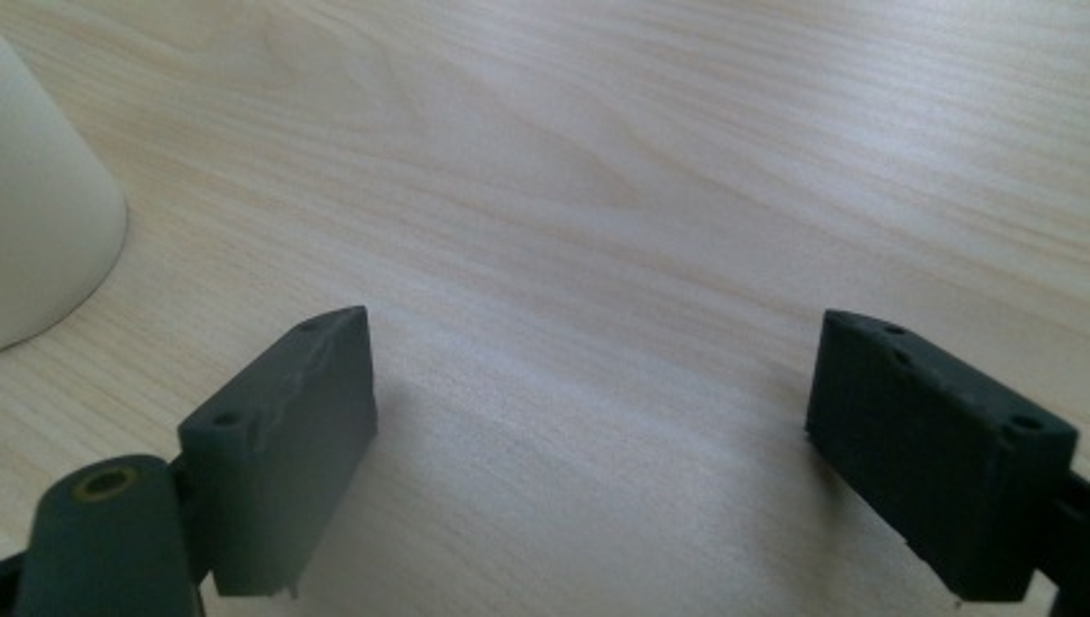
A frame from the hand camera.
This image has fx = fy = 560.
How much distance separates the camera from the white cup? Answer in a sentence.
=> The white cup has a depth from the camera of 104 millimetres.
